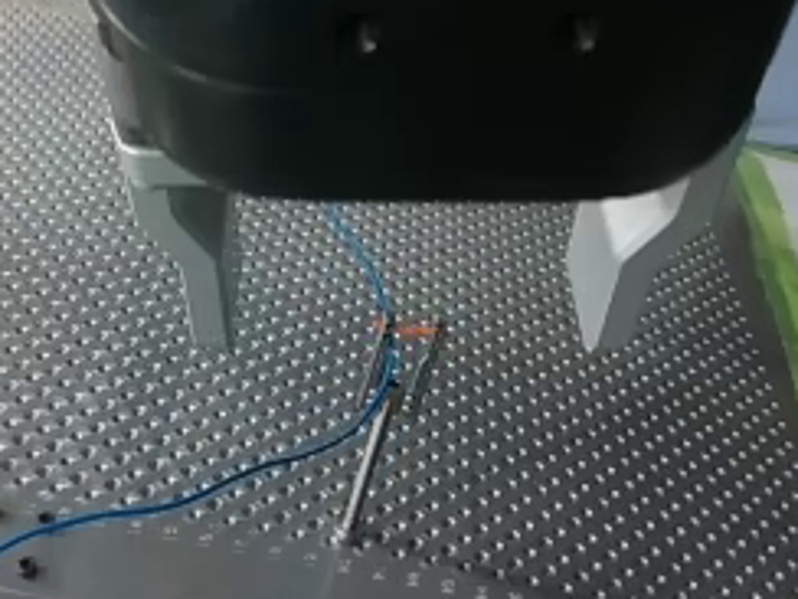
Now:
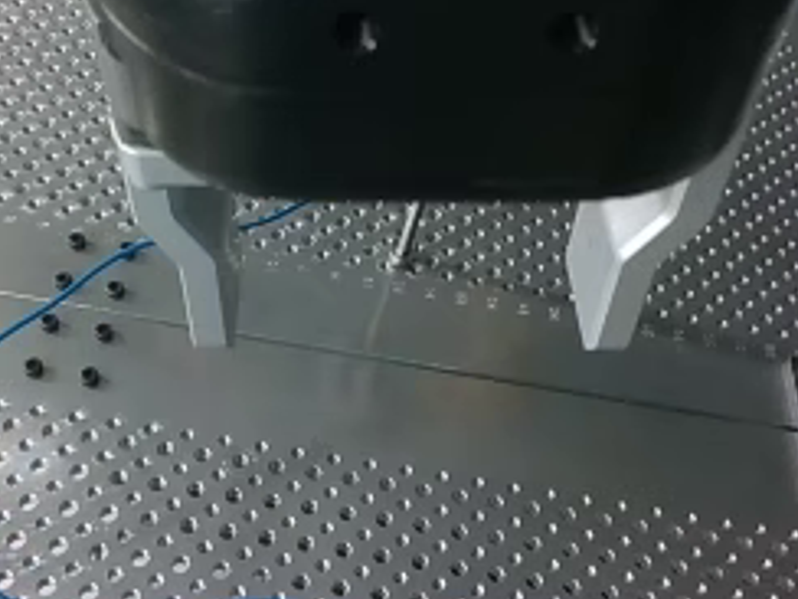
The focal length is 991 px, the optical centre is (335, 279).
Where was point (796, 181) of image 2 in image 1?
[762, 456]
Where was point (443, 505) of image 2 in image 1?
out of view
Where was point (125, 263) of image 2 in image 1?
[44, 538]
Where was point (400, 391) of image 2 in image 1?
out of view
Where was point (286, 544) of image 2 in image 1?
out of view
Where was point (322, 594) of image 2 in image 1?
out of view
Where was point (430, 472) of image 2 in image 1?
out of view
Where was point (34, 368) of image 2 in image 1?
out of view
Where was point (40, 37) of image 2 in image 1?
out of view
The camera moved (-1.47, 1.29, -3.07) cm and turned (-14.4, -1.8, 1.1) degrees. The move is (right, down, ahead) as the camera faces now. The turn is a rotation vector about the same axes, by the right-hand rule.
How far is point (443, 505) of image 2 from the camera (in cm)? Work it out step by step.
In image 1: out of view, so can't triangulate
Depth by eye ≈ 53.1 cm
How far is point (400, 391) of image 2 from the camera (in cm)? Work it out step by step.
In image 1: out of view, so can't triangulate
Depth by eye ≈ 57.0 cm
